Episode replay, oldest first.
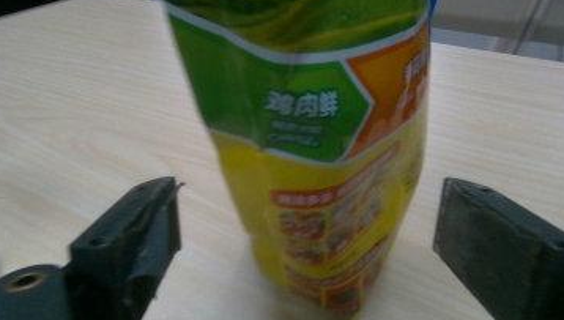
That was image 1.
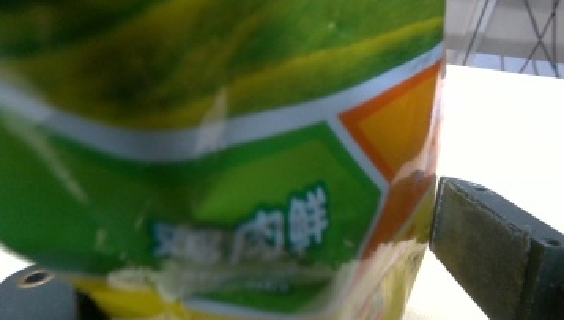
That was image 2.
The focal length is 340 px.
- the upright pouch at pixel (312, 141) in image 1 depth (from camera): 90 millimeters
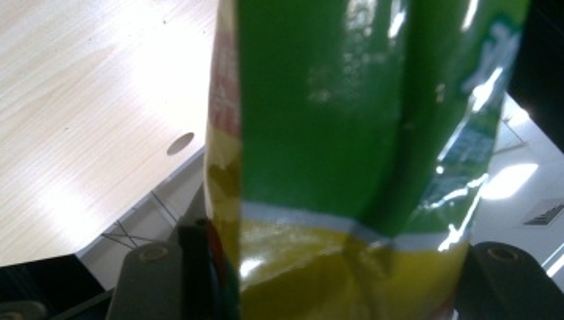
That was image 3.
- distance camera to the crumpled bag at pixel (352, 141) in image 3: 61 millimeters
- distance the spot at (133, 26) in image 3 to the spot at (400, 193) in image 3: 187 millimeters
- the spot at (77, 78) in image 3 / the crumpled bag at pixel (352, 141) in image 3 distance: 188 millimeters
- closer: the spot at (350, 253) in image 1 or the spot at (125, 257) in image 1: The spot at (125, 257) in image 1
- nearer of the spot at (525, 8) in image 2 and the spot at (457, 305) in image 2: The spot at (457, 305) in image 2
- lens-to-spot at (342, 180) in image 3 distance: 63 millimeters
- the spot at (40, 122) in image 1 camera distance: 294 millimeters
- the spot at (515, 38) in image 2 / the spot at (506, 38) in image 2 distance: 29 millimeters
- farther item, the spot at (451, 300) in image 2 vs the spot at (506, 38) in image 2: The spot at (506, 38) in image 2
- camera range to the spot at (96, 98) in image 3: 214 millimeters
